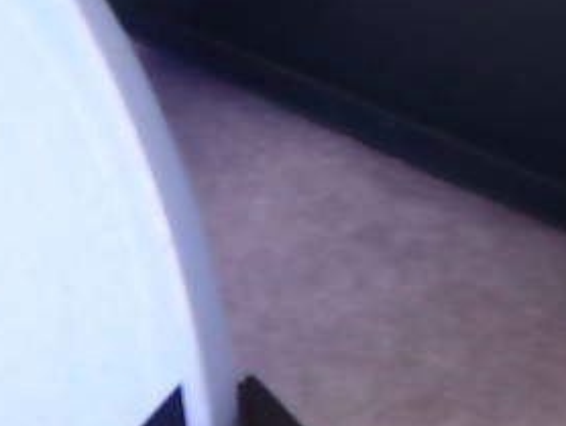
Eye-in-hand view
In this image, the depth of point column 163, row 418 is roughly 0.105 meters.
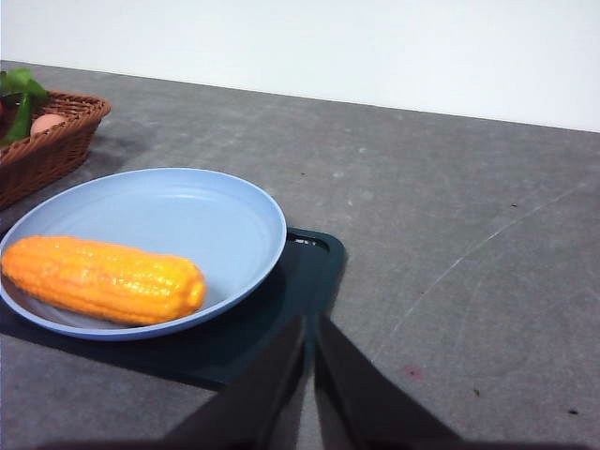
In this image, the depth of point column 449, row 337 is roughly 0.283 meters.
